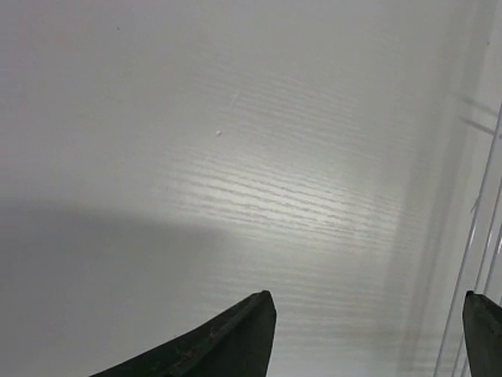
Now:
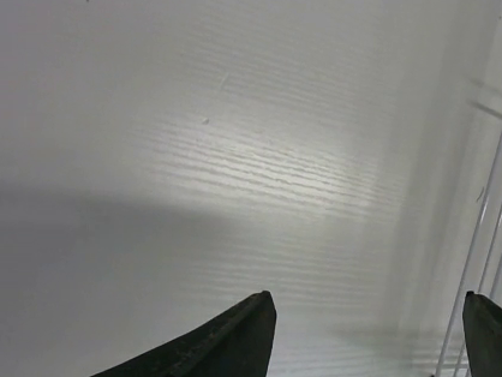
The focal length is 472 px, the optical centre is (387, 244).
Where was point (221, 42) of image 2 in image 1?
[232, 64]
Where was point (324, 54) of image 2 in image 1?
[325, 75]
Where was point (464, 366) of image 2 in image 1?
[460, 369]
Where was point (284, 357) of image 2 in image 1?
[288, 355]
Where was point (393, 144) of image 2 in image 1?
[389, 157]
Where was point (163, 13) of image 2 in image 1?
[181, 39]
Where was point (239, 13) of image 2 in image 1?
[248, 39]
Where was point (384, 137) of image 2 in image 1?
[381, 150]
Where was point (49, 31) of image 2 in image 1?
[83, 55]
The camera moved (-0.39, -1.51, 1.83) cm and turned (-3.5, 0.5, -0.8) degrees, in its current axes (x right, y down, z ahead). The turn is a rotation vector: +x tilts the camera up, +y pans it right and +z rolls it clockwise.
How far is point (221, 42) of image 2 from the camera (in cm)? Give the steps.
In image 1: (232, 64)
Lens distortion: small
Corrected for the turn = (232, 64) rotated by (3.5, -0.5, 0.8) degrees = (226, 27)
Disparity in y = 27 - 42 = -15 px
Pixels from centre = 27 - 244 = -217 px
Depth = (focal length * move down - pixels from centre * move ahead) / disparity = (472 * (-1.51) - (-217) * 1.83) / (-15) = (-712.72 - (-397.11)) / (-15) = -315.61 / (-15) = 21.0 cm
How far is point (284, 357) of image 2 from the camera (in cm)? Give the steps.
In image 1: (288, 355)
Lens distortion: small
Corrected for the turn = (288, 355) rotated by (3.5, -0.5, 0.8) degrees = (284, 324)
Disparity in y = 324 - 357 = -33 px
Pixels from centre = 324 - 244 = 80 px
Depth = (focal length * move down - pixels from centre * move ahead) / disparity = (472 * (-1.51) - 80 * 1.83) / (-33) = (-712.72 - 146.4) / (-33) = -859.12 / (-33) = 26.0 cm
